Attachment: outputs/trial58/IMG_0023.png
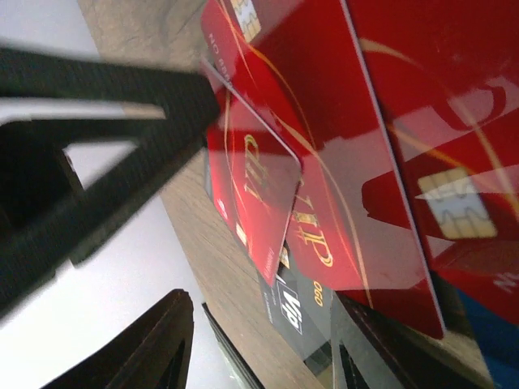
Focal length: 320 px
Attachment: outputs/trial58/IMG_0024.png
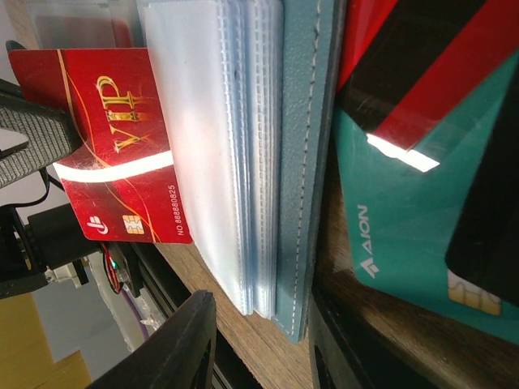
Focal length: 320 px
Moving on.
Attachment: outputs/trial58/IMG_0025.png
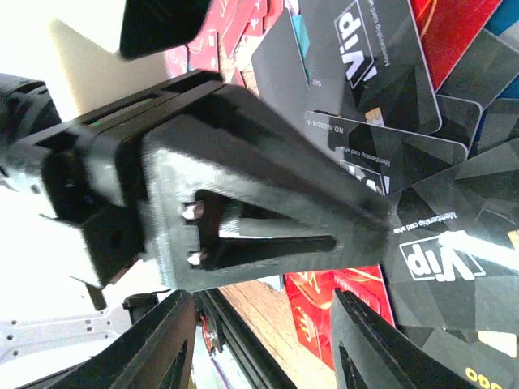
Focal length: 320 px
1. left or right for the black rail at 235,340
Left.
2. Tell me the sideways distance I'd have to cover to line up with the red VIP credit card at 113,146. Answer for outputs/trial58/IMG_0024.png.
Left by 58 millimeters.
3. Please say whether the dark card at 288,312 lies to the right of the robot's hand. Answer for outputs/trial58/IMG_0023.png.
Yes.
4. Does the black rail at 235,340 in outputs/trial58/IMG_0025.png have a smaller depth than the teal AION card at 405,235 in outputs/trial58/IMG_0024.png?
No.
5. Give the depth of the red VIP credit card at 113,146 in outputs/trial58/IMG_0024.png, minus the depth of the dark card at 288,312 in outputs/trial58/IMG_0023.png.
-26 millimeters.
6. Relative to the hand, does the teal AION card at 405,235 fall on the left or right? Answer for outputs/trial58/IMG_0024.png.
Right.
